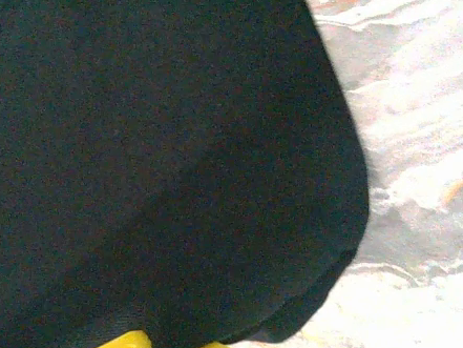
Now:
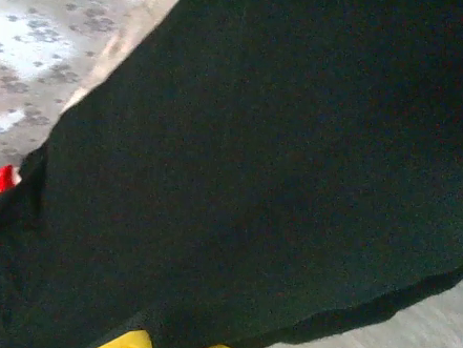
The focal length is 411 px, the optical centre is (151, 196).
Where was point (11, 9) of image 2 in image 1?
out of view
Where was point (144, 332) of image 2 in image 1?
on the gripper
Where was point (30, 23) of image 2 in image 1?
out of view
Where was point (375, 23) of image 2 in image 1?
out of view
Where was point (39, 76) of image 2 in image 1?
out of view
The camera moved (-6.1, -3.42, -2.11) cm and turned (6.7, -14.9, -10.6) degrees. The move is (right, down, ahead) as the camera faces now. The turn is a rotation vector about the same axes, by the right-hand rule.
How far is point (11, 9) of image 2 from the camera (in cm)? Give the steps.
Match in image 1: out of view, so can't triangulate
Depth by eye: about 58.7 cm
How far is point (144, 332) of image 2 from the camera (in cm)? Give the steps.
Match in image 1: it moves with the camera, so can't triangulate
Depth by eye: about 8.8 cm
